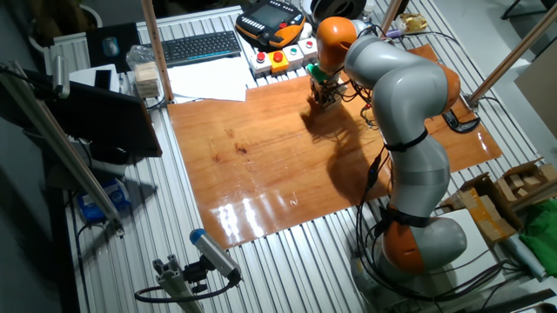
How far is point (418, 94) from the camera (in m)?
0.884
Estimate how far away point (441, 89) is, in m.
0.897
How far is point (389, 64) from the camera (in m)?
1.017
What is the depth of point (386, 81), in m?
0.909
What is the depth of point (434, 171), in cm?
92.9
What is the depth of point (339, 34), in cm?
117.5
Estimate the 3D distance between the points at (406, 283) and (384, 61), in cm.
62.9
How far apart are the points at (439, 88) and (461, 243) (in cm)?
39.6
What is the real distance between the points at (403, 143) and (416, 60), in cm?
22.5
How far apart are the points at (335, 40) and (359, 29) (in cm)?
9.9
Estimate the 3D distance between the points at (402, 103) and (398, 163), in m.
0.160
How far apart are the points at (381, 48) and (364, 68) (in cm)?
6.8
